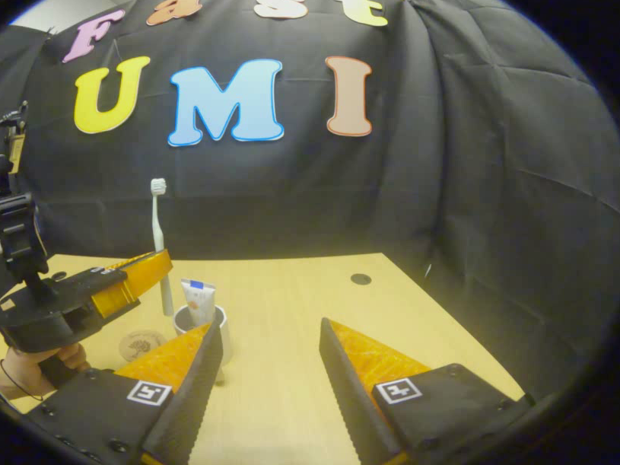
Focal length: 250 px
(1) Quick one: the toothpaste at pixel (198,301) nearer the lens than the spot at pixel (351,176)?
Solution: yep
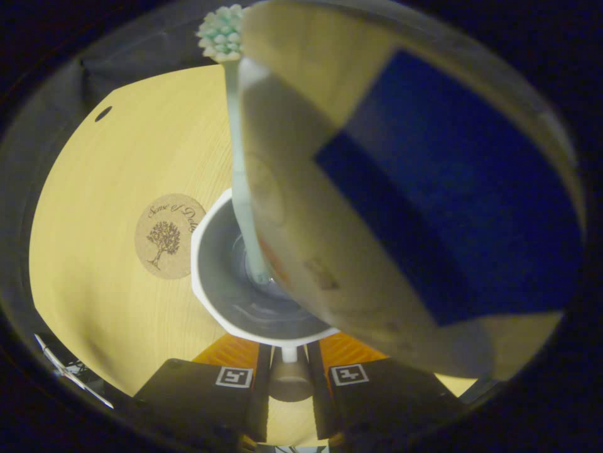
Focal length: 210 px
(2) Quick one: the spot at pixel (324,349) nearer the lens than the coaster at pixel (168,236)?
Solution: yep
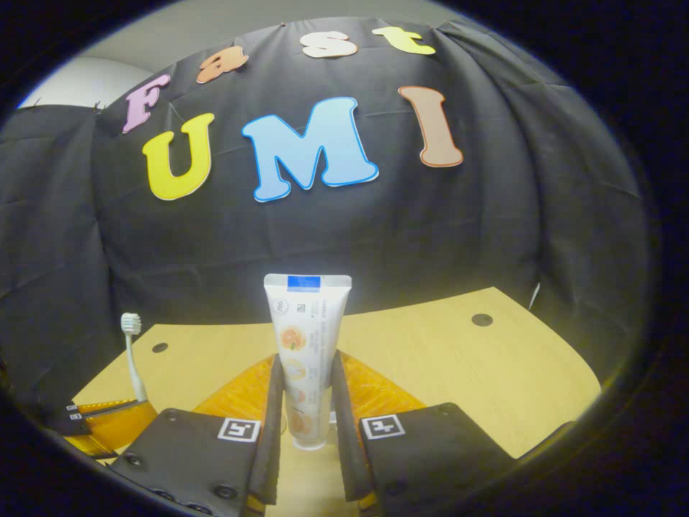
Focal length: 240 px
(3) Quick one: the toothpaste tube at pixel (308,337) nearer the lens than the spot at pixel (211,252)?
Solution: yep
